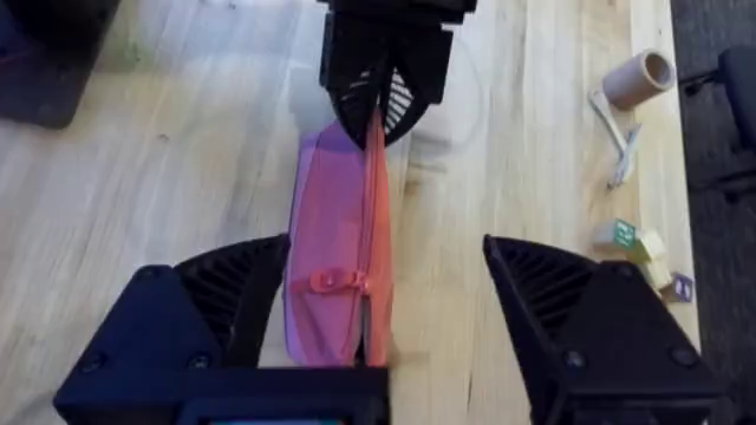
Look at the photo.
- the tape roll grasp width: 5 cm
